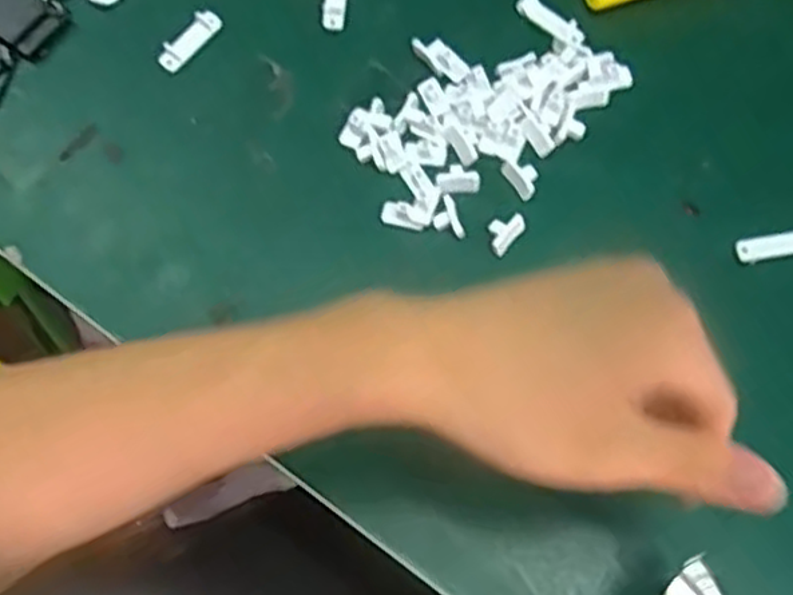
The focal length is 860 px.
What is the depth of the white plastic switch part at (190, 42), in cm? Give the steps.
Edges: (216, 14), (161, 68)
Actual span: about 3.8 cm
Span in the image = sqrt((216 - 161)^2 + (68 - 14)^2) = 77 px
Distance = focal length * actual span / span in the image = 860 * 3.8 / 77 = 42.4 cm
